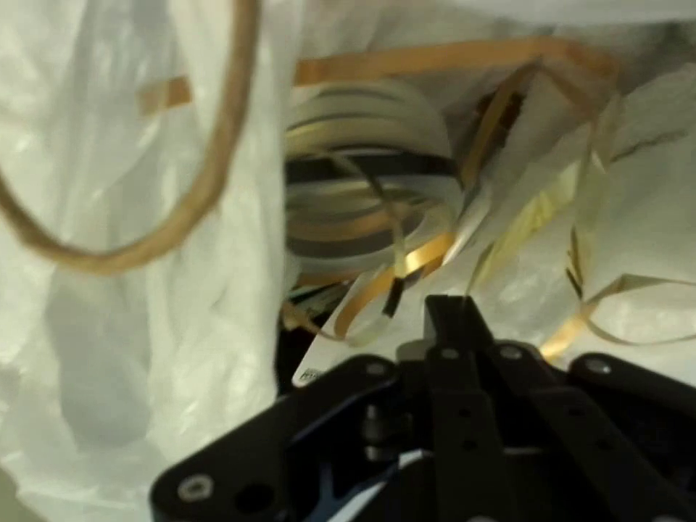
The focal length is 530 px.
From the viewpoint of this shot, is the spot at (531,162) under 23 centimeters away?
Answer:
yes
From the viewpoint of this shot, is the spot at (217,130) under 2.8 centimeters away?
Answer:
no
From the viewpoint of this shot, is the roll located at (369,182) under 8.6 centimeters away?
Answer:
no
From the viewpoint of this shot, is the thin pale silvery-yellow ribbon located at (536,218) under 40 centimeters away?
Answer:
yes
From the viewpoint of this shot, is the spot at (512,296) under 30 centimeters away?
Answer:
yes
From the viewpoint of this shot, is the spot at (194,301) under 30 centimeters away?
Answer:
yes
